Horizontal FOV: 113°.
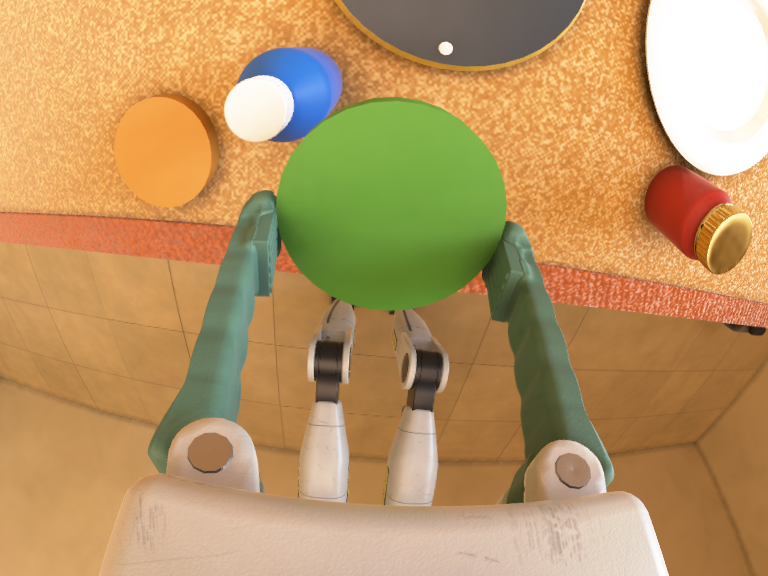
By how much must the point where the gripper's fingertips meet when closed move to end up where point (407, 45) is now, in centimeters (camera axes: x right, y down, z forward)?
(1.5, -14.9, 6.3)

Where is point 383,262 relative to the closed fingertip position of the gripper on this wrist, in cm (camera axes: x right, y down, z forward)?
(-0.1, 1.2, -0.3)

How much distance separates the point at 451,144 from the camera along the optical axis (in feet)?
0.46

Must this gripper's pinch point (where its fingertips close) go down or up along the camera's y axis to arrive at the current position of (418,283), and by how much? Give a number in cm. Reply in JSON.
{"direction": "down", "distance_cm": 2.1}

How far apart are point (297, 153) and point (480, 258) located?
91 millimetres

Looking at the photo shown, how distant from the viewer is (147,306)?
1.37 meters

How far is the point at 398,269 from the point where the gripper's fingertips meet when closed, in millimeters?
16

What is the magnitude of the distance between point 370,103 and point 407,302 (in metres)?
0.09

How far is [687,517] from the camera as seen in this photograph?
1.66 meters

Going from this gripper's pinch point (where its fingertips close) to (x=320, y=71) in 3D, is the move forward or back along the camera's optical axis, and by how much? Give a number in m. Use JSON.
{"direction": "forward", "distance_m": 0.021}

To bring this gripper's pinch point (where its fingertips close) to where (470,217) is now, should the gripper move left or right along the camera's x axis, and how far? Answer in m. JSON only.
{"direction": "right", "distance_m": 0.035}

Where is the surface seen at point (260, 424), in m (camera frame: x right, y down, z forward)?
(-0.620, 0.686, 1.804)

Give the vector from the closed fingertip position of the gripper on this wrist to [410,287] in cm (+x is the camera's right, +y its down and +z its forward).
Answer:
(1.1, 2.3, 0.5)

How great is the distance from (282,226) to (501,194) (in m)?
0.09

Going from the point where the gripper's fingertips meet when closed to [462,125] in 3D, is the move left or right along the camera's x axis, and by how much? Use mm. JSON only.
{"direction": "right", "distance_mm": 28}

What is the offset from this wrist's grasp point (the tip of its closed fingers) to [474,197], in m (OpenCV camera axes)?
(0.036, -0.014, -0.021)

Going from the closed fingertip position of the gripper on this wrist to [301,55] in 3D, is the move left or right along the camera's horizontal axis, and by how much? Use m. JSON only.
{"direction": "left", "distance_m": 0.048}

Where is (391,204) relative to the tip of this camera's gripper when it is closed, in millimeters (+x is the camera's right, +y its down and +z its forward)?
(2, -11, -19)

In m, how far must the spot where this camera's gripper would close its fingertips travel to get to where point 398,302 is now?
0.03

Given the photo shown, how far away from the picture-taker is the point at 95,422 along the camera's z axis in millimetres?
1761
